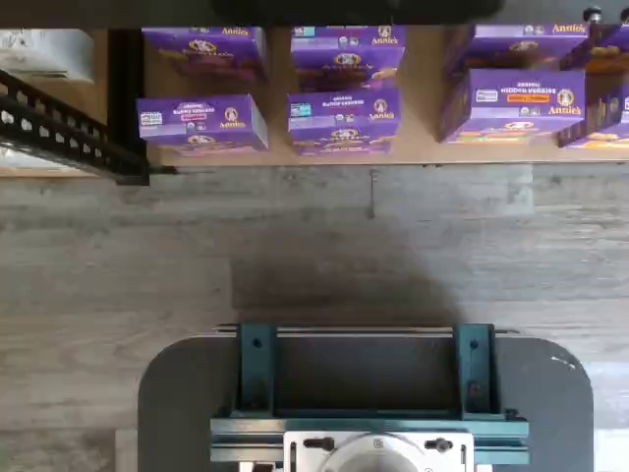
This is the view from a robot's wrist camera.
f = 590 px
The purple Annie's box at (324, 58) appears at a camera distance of 29.6 inches.
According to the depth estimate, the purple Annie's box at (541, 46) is 29.4 inches from the camera.
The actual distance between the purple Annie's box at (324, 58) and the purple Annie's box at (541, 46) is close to 10.7 inches.
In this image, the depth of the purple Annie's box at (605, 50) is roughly 30.3 inches.
